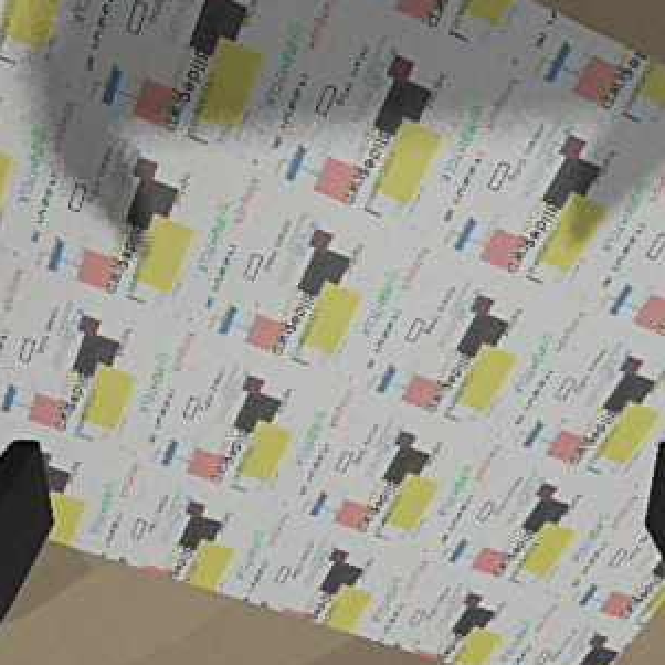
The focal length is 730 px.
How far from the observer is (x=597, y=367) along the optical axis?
0.222 metres

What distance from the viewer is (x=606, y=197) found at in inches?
7.73

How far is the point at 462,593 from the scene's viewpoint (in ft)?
0.865

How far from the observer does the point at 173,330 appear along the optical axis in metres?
0.213

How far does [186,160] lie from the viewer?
18.9 centimetres

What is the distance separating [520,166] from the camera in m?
0.192

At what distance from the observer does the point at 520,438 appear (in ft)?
0.766

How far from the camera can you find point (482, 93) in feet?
0.598

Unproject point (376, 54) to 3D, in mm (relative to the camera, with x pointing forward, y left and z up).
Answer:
(177, -11, 70)

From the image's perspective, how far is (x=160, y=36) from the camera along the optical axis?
0.174m
